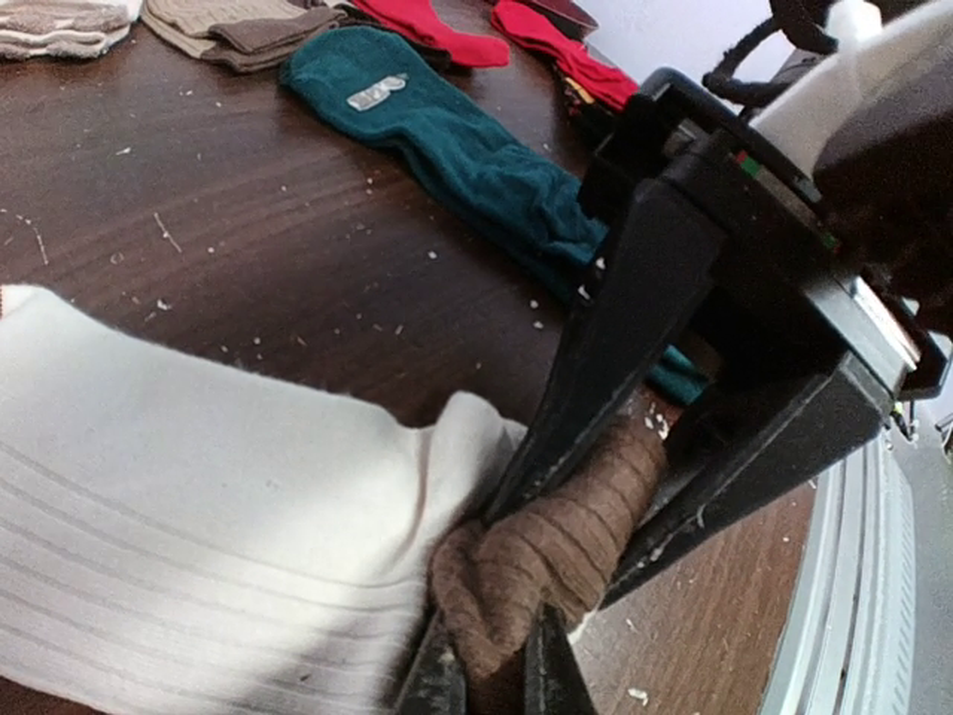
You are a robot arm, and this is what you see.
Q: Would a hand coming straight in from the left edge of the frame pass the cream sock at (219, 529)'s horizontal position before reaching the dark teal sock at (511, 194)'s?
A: Yes.
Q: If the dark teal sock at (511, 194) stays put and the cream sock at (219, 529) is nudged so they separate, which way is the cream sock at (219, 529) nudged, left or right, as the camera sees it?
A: Left.
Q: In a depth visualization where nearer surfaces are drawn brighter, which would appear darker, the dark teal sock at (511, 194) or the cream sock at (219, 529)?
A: The dark teal sock.
